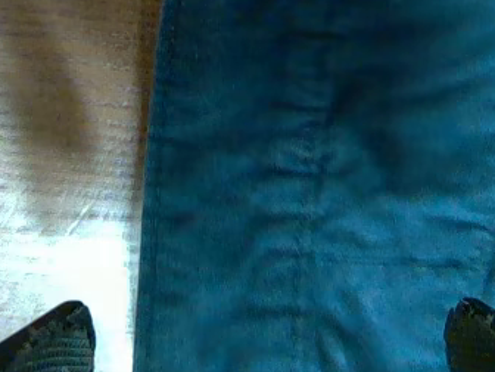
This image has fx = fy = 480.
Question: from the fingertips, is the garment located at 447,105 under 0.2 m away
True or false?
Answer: True

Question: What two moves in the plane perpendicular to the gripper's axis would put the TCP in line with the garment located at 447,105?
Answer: Right: 0.052 m, then up: 0.024 m

